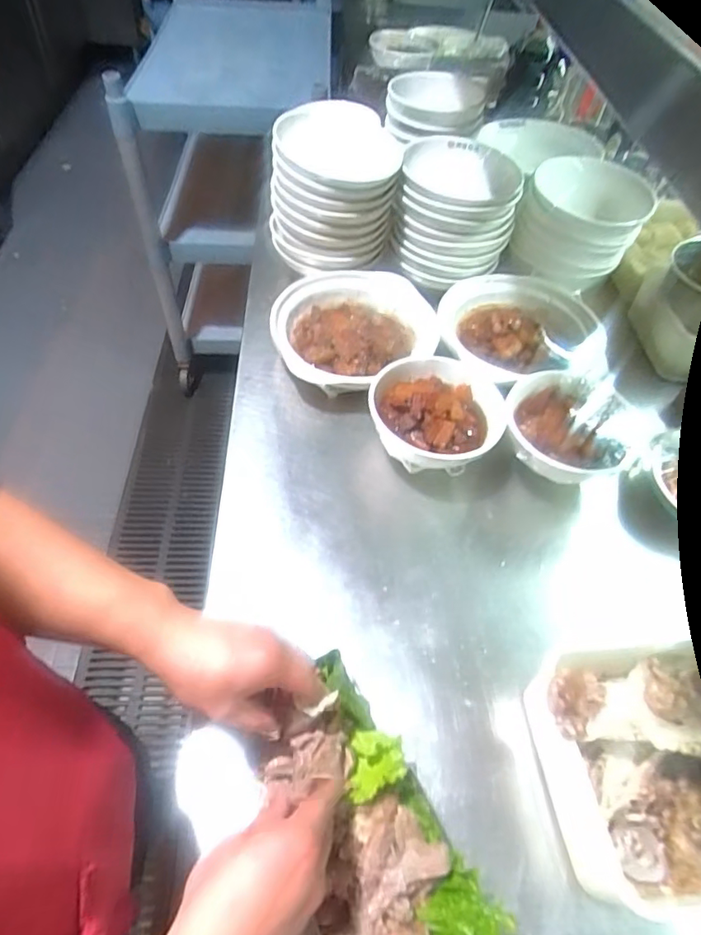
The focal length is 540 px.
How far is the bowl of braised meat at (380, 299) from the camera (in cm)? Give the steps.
Edges: (270, 333), (439, 333)
Actual size ≈ 26.9 cm
Size in pixels = 439 - 270 = 169 px
Distance from the camera = focal length * actual size / size in pixels = 540 * 26.9 / 169 = 86.0 cm
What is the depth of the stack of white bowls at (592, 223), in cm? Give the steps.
Edges: (609, 160), (549, 281)
Actual size ≈ 24.2 cm
Size in pixels = sqrt((609 - 549)^2 + (281 - 160)^2) = 135 px
Distance from the camera = focal length * actual size / size in pixels = 540 * 24.2 / 135 = 96.8 cm
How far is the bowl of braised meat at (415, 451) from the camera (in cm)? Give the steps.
Edges: (369, 414), (506, 414)
Actual size ≈ 18.9 cm
Size in pixels = 506 - 369 = 137 px
Distance from the camera = focal length * actual size / size in pixels = 540 * 18.9 / 137 = 74.5 cm
